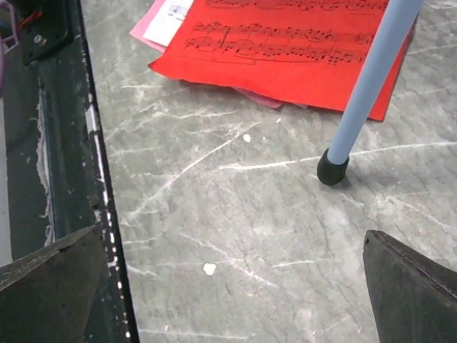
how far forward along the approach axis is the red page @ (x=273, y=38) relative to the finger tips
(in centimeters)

I'd say 25.2 cm.

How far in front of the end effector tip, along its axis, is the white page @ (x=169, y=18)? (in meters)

Around 0.330 m forward.

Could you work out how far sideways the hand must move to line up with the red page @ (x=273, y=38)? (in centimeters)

It's 2.7 cm right.

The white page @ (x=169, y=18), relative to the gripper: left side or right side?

Should be left.

